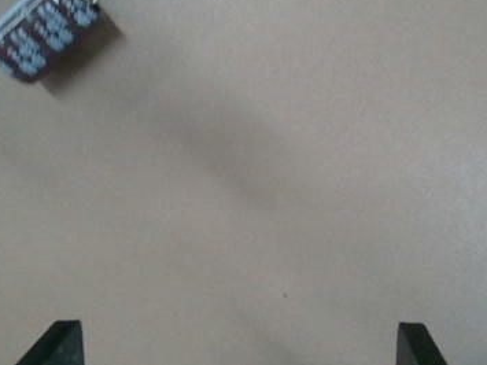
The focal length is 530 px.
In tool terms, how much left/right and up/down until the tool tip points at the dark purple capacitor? Left: 9cm, then up: 11cm
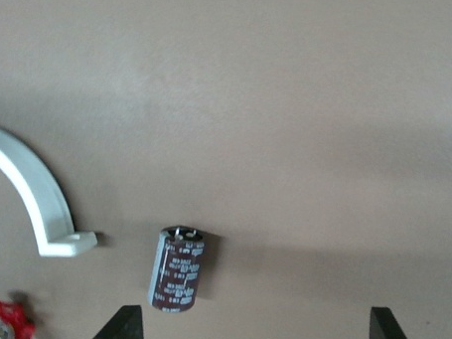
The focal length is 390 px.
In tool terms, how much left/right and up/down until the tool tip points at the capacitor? Left: 5cm, then up: 0cm
